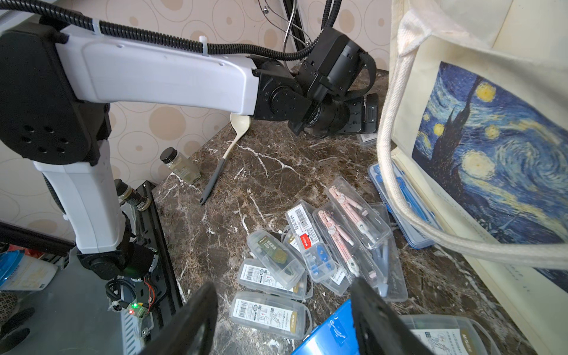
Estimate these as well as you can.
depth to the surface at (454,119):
21.7 centimeters
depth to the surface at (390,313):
7.0 centimeters
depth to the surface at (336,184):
38.3 centimeters
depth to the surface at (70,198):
25.2 centimeters
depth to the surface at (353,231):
32.0 centimeters
